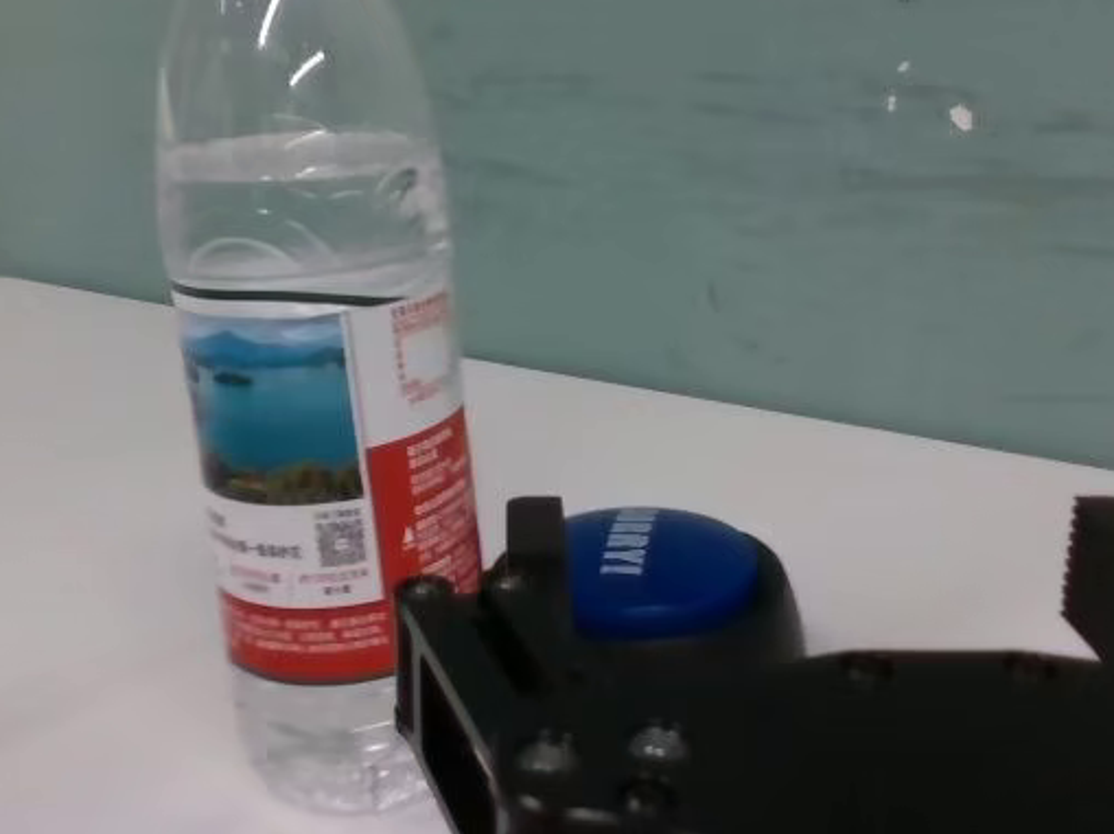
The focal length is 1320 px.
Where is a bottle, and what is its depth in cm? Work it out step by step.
Pixel: (298, 171)
Opposite edges: (178, 309), (448, 283)
Apparent size = √((448 − 178)² + (309 − 283)²) = 271 px
True size ≈ 5.9 cm
Distance = focal length × true size / apparent size = 1320 × 5.9 / 271 = 28.7 cm
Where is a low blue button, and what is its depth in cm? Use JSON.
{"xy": [655, 574], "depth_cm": 33.0}
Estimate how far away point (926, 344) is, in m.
0.509
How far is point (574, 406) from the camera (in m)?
0.584
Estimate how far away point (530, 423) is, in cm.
56.6
